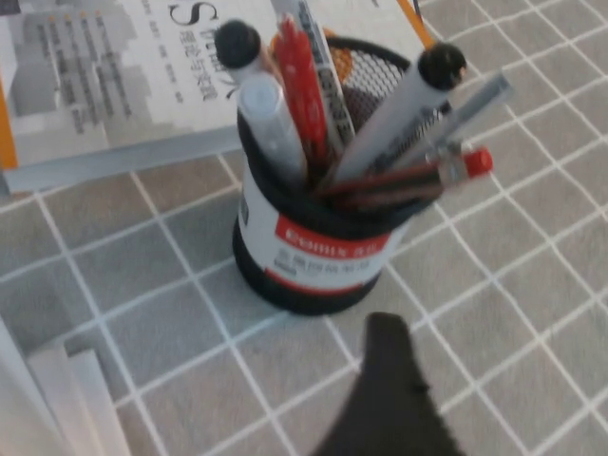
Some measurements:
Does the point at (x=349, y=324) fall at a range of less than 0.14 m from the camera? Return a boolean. False
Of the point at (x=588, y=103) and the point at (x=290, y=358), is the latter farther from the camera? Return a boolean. False
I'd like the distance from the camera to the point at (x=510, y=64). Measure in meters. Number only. 0.414
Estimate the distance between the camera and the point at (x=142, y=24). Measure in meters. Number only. 0.349
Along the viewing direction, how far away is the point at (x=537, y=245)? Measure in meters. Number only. 0.337
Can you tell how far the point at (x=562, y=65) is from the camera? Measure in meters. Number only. 0.422
